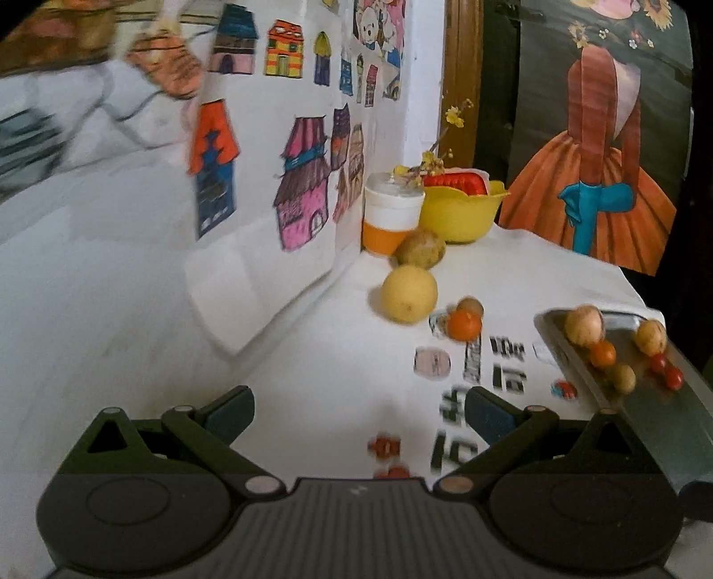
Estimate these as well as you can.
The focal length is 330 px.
In camera coordinates, point (129, 381) has a depth of 6 inches.
Measured from the camera, point (147, 235) is 5 inches away.
From the look of it, point (117, 359) is 5 inches from the camera.
Of point (273, 175) and point (92, 301), the one farther from the camera is point (273, 175).
The range from the camera to point (463, 397) is 10 inches.
The Euclidean distance from point (273, 175) to point (129, 381) measures 7 inches.
Point (481, 59) appears at a camera distance of 19 inches.
